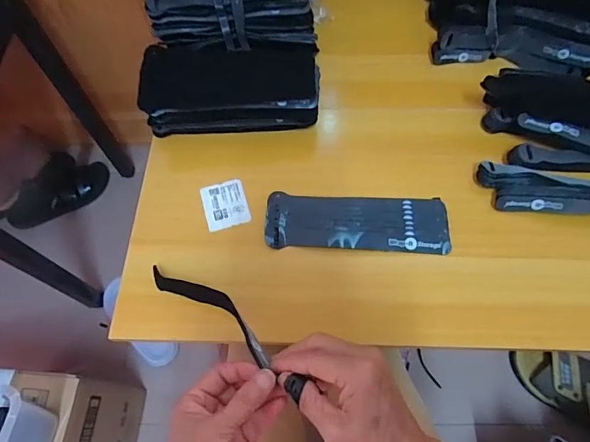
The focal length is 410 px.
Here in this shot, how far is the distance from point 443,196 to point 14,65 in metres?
1.05

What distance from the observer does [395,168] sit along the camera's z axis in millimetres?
518

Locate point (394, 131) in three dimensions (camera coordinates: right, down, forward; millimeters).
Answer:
(131, -118, 535)

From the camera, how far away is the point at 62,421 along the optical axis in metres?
0.57

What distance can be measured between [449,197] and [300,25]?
29.2 centimetres

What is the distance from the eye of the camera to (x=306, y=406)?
0.29 m

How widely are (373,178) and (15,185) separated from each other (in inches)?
37.62

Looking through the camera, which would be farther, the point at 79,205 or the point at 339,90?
the point at 79,205

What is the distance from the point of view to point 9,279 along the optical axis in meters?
0.98

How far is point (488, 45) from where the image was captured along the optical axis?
53.9cm

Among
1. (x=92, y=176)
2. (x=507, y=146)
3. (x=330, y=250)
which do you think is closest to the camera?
(x=330, y=250)

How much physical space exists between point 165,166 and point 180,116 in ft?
0.21

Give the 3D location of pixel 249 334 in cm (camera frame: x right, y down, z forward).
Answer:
(-3.8, 9.6, 34.6)

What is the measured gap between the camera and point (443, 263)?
1.472ft

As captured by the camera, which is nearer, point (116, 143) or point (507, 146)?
point (507, 146)

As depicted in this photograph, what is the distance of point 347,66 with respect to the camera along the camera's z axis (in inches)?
22.73

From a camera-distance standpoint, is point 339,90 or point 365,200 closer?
point 365,200

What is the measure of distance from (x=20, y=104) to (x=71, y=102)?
29.7 centimetres

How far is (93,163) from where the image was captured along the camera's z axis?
1.13 meters

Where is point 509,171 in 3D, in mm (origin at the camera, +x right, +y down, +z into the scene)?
(242, -56, 462)

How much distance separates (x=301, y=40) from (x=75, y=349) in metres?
0.85

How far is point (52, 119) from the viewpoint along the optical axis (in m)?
1.08

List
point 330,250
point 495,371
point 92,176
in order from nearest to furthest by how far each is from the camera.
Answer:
1. point 330,250
2. point 495,371
3. point 92,176
